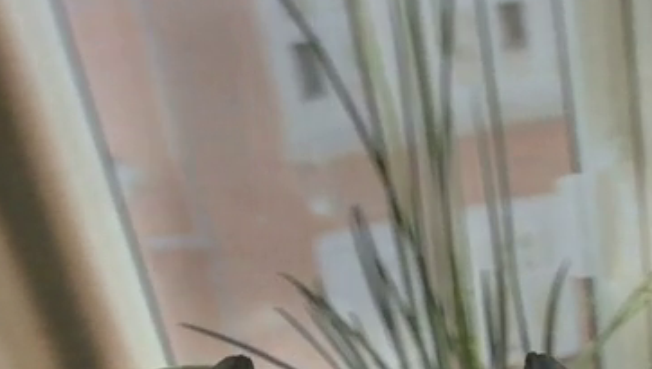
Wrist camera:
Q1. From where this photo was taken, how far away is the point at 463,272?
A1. about 17.7 centimetres

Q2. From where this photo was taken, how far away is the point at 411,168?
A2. about 17.2 centimetres

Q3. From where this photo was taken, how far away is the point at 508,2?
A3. about 16.3 centimetres

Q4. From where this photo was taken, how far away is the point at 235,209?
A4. about 17.6 centimetres

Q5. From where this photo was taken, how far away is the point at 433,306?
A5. about 17.9 centimetres

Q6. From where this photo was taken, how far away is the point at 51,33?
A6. about 16.9 centimetres

